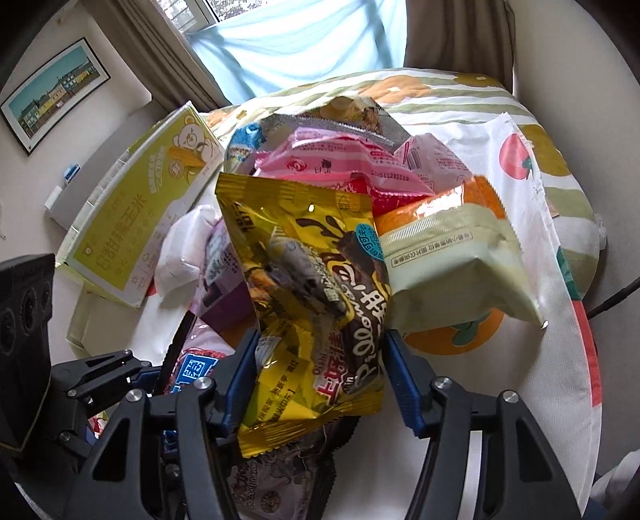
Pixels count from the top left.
**Say whether the point at <333, 81> sits closer to the lens than the point at <185, 127> does. Reply YES or NO.**
NO

**Is the point at <515, 325> nearer to the camera than the point at <498, 134>, or the other way round?**
the point at <515, 325>

**How far off is the point at <193, 199> from whoever took this picture?**
It's 36.3 cm away.

**Is it more than 20 cm from the camera to the point at <134, 336>? Reply YES or NO.**
YES

**i need the depth for the point at <266, 437>**
The camera is 8.7 cm from the point at <266, 437>.

**So how far is the point at <134, 336> from the point at <193, 199>?**
Roughly 24.2 cm in a straight line.

